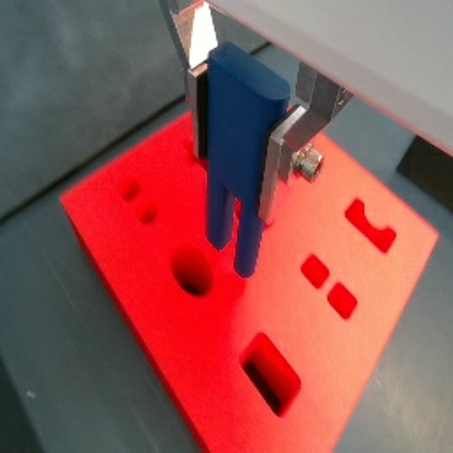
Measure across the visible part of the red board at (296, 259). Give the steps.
True size ≈ 23.8 cm
Edges: (146, 350), (397, 199)
Size in the image = √((397 - 146)² + (350 - 199)²) = 293 px
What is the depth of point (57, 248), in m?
0.256
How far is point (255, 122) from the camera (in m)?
0.115
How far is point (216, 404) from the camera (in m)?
0.164
